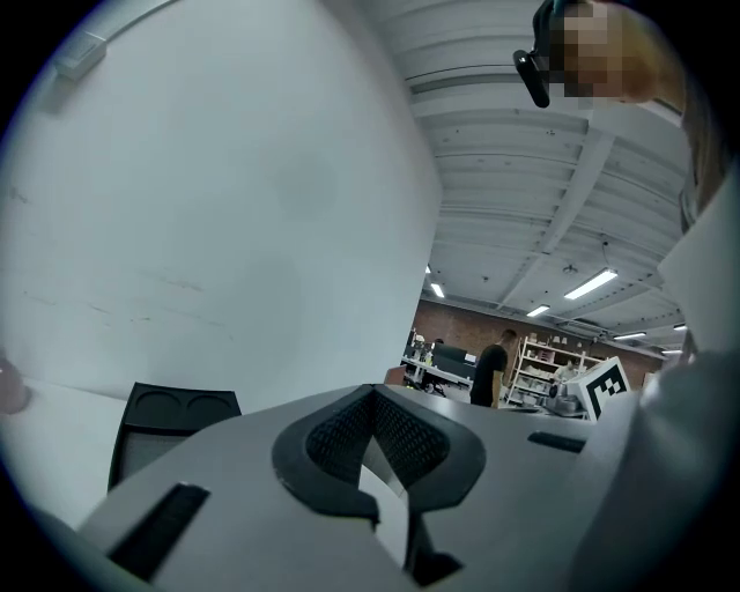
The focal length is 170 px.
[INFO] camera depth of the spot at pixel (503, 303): 410 centimetres
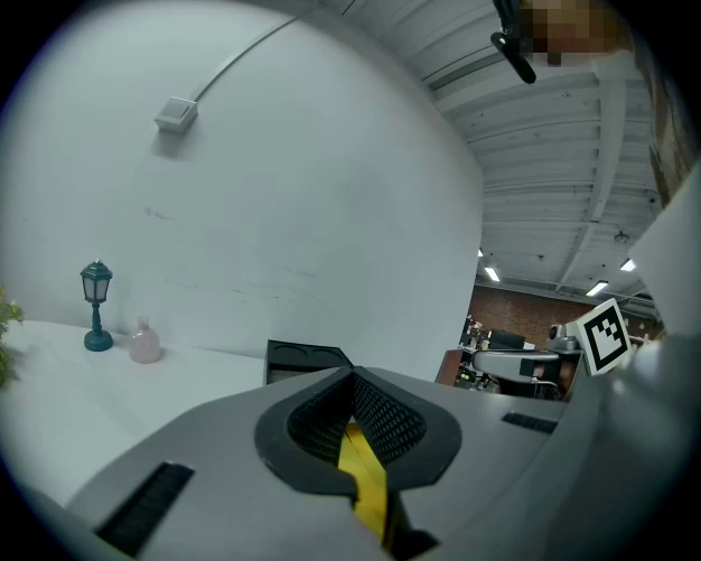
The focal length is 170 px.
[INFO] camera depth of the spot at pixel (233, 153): 34 centimetres
